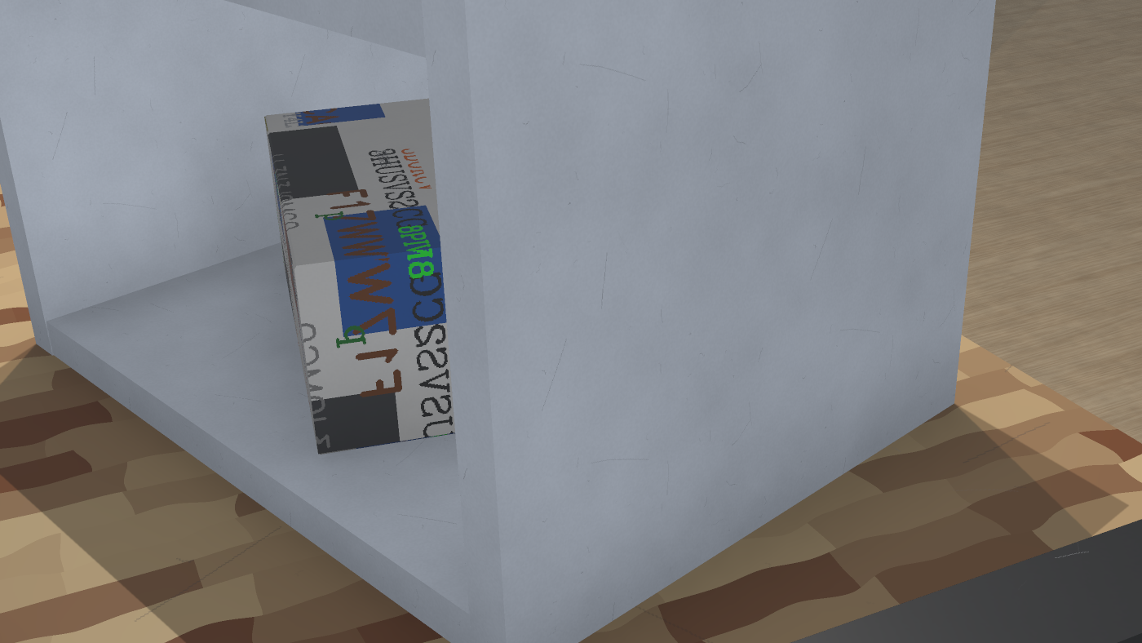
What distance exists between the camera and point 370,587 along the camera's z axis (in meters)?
0.397

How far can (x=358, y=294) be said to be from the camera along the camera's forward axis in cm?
41.5

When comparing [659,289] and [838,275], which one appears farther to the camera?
[838,275]

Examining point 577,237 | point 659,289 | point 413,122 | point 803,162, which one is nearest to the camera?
point 577,237

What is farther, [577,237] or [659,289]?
[659,289]

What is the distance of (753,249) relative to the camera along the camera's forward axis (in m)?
0.373

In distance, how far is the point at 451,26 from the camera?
0.286 meters

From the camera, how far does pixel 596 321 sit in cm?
33.8

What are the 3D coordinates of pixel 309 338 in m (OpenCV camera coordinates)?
(-0.078, 0.005, 0.417)

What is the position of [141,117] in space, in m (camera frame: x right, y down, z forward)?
(-0.163, -0.077, 0.530)

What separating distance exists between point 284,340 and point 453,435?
9.7cm

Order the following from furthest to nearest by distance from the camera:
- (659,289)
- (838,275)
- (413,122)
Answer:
(413,122)
(838,275)
(659,289)

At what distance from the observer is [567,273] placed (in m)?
0.325

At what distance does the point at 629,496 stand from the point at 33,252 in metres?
0.271

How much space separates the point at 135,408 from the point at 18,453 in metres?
0.041

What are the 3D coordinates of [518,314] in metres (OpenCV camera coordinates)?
(-0.012, -0.002, 0.318)

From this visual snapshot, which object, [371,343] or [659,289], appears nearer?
[659,289]

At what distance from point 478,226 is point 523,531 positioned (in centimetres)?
8.3

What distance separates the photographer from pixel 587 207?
0.323m

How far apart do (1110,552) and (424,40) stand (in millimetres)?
170

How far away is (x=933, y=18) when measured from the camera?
1.309 ft

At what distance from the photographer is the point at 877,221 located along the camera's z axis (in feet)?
1.349

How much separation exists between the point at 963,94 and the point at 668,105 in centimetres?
13.3
